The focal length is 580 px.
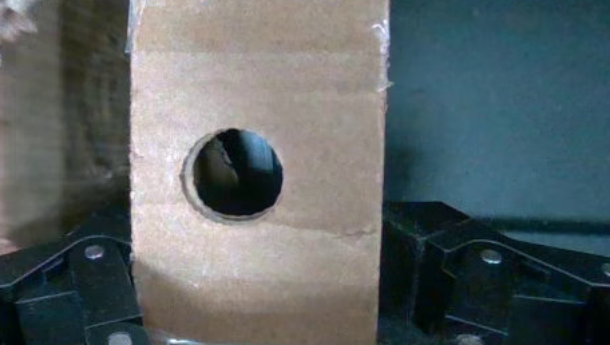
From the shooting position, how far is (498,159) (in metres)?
0.321

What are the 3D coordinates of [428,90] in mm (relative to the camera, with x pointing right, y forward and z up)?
(64, 320, 44)

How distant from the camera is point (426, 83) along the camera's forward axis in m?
0.320

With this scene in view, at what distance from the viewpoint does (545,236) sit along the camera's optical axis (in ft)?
1.044

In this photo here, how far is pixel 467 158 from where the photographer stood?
321 mm

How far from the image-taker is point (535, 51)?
316 mm

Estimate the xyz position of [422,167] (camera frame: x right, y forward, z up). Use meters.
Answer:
(0.061, 0.323, 0.003)

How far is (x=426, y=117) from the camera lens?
0.321 metres

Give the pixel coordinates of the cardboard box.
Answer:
[261,35]

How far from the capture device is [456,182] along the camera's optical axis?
0.322m

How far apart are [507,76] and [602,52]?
1.82 inches

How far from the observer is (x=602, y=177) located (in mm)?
319
